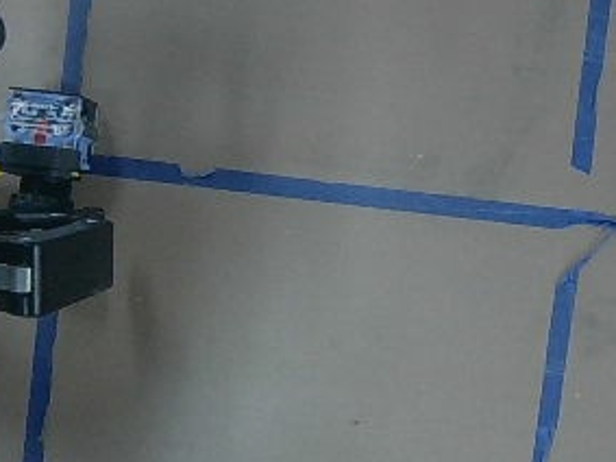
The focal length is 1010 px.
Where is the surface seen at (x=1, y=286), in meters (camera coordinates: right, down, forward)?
(-0.109, 0.020, 0.377)

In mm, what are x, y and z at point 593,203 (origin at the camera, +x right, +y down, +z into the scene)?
(136, -13, 471)

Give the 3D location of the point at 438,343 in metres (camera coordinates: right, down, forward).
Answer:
(0.063, 0.054, 0.482)

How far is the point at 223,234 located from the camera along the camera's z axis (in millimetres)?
489

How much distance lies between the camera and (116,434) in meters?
0.498

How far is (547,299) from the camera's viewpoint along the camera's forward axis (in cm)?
47.5

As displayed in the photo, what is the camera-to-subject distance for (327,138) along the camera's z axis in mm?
482

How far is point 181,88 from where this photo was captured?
48.8 cm

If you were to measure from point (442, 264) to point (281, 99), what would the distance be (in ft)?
0.358

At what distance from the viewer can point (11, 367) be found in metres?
0.502

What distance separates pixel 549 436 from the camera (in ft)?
1.570

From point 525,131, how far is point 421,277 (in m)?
0.085

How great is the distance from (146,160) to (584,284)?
0.216 meters

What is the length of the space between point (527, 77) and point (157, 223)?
18.8 cm

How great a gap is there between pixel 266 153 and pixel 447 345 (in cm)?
12.6

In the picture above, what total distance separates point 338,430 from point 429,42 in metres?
0.190

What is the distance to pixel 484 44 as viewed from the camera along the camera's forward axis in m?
0.473

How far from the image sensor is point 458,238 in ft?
1.569
